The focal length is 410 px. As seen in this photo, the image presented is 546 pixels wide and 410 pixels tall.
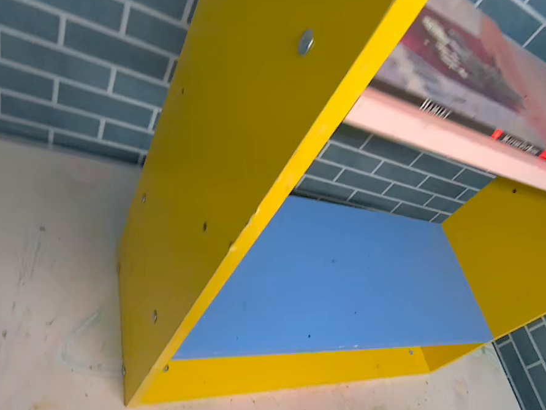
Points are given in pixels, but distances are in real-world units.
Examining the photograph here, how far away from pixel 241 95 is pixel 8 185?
0.425m

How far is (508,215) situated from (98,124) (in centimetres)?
61.3

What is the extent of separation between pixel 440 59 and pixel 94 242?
46.6cm

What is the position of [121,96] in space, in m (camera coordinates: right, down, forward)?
(-0.204, -0.131, 0.595)

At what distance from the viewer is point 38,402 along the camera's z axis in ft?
1.339

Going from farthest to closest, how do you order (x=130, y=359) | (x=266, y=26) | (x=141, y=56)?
1. (x=141, y=56)
2. (x=130, y=359)
3. (x=266, y=26)

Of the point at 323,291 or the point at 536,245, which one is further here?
the point at 536,245

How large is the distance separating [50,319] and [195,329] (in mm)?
200

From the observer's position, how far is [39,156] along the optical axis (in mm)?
588

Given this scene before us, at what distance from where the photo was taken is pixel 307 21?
203 millimetres

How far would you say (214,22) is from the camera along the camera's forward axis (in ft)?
1.016

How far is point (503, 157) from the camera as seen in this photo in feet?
0.788

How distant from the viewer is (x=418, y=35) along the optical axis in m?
0.234

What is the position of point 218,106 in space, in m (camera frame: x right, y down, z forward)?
(-0.036, -0.057, 0.285)

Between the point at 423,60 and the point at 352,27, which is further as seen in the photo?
the point at 423,60

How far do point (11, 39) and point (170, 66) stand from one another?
0.176 metres

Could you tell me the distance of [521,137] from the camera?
0.244 metres

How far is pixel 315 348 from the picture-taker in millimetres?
428

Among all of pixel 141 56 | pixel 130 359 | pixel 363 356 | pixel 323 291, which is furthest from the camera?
pixel 363 356

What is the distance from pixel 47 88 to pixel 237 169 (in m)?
0.433

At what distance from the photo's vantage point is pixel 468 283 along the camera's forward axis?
0.641 m

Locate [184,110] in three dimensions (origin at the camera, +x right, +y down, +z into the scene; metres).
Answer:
(-0.071, -0.067, 0.350)

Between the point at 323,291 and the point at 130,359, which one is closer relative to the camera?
the point at 130,359
